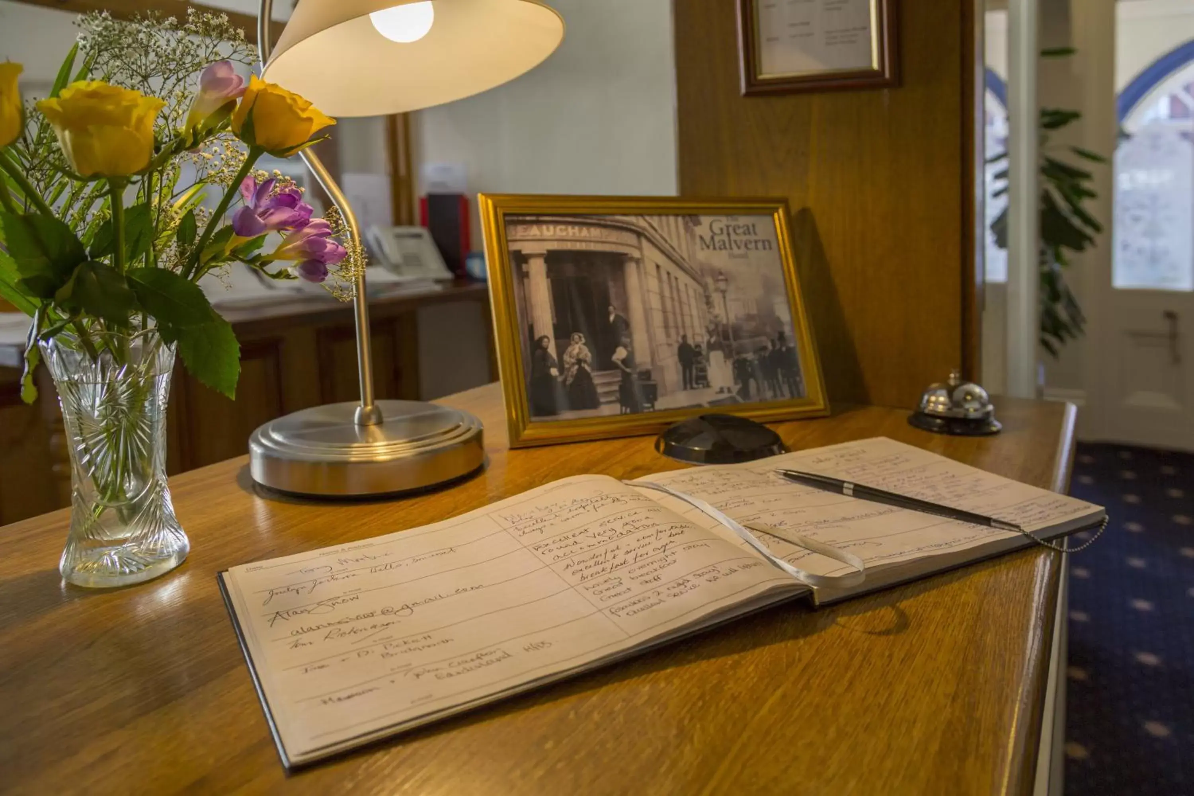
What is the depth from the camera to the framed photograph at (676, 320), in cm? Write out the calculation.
Edge pixels: (492, 324), (810, 324)
Real span parallel to the image plane ≈ 36.4 cm
Apparent span = 810 − 492 = 318 px
Focal length ≈ 910 px
Depth = focal length × real span / apparent span = 910 × 36.4 / 318 = 104.2 cm
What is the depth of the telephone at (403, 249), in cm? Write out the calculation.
Edge pixels: (366, 231), (452, 278)
Real span parallel to the image plane ≈ 31.2 cm
Apparent span = √((452 − 366)² + (278 − 231)²) = 98 px
Depth = focal length × real span / apparent span = 910 × 31.2 / 98 = 289.7 cm
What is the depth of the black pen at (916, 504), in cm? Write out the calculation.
Edge pixels: (778, 471), (1024, 531)
Real span parallel to the image plane ≈ 20.6 cm
Apparent span = √((1024 − 778)² + (531 − 471)²) = 253 px
Depth = focal length × real span / apparent span = 910 × 20.6 / 253 = 74.1 cm
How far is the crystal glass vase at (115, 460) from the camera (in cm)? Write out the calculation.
Edge pixels: (123, 338), (140, 583)
Real span parallel to the image plane ≈ 17.0 cm
Apparent span = √((140 − 123)² + (583 − 338)²) = 246 px
Depth = focal length × real span / apparent span = 910 × 17.0 / 246 = 62.9 cm
